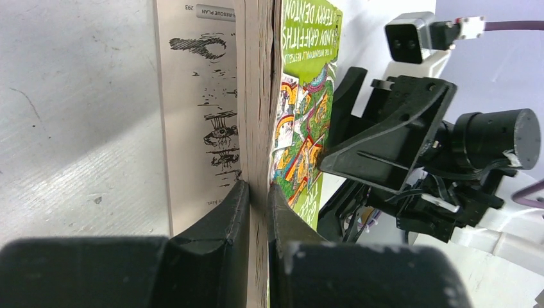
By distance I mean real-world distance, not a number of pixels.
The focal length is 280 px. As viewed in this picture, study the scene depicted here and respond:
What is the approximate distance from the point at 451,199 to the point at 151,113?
13.02 inches

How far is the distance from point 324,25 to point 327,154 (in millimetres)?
93

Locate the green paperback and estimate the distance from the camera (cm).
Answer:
[301,96], 16.5 cm

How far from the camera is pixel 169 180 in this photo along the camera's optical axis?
21.3 centimetres

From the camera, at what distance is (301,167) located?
18.9cm

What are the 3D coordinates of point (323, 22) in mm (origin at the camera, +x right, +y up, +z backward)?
(33, 83, -169)

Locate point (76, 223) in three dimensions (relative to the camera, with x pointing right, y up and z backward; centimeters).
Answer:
(-12.4, -4.2, -17.5)

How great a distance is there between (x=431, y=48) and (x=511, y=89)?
0.40 m

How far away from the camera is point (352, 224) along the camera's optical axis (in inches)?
19.17

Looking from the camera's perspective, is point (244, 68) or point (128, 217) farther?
point (128, 217)

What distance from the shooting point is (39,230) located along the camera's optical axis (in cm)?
16.2

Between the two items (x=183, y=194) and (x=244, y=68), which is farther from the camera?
(x=183, y=194)

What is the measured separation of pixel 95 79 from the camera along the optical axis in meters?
0.16

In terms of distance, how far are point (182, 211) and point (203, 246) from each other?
174mm

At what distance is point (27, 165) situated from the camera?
149 millimetres

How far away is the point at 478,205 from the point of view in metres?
0.31

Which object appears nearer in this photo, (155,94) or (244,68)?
(244,68)

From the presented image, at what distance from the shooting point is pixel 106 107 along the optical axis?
16.7cm
